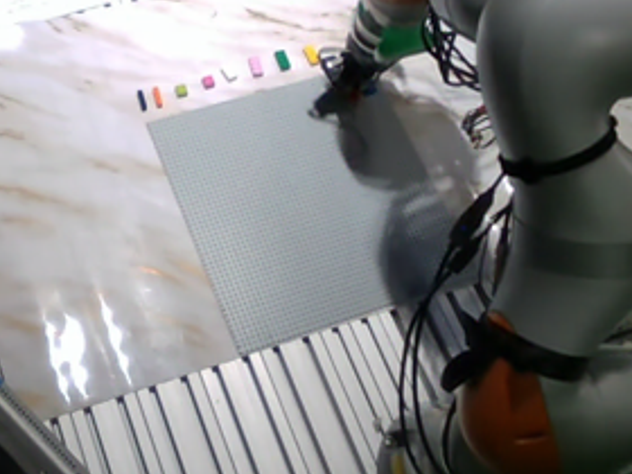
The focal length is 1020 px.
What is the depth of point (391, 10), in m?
1.305
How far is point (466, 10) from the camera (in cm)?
103.2
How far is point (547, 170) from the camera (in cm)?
89.4
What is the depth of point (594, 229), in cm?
89.7
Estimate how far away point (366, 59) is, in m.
1.452
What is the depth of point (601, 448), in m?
0.954
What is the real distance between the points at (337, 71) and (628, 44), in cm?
67.8
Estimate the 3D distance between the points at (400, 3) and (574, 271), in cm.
47.9
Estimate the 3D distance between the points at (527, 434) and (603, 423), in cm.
7.2
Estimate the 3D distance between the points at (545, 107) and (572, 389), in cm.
27.1
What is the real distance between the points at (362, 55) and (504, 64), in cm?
59.2
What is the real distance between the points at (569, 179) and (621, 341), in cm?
23.6
